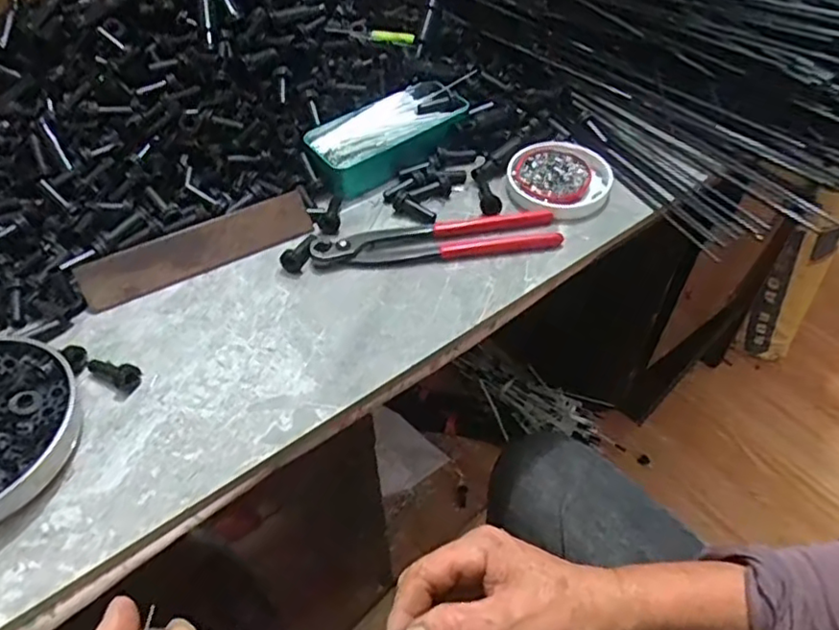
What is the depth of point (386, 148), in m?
0.56
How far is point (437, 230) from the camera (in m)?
0.51
